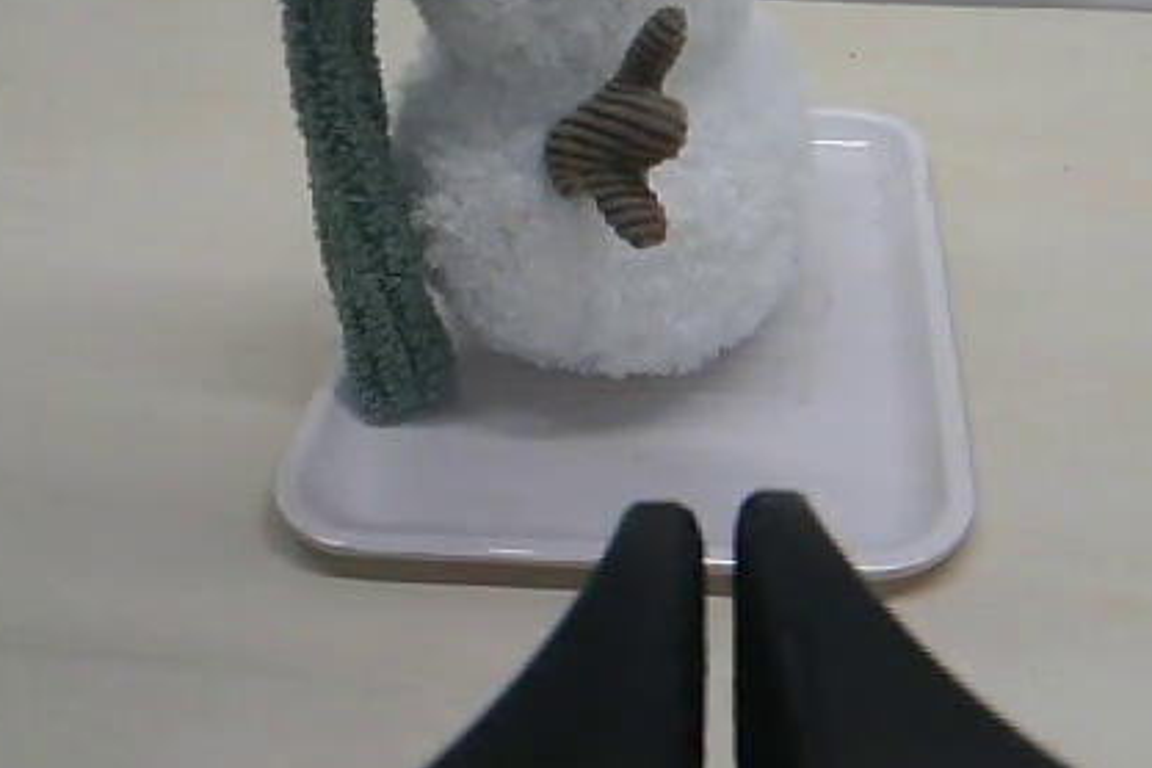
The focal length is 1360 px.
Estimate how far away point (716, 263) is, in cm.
39.4
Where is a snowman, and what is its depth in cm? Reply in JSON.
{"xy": [600, 128], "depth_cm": 33.5}
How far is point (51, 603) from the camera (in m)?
0.37
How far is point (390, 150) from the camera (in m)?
0.38
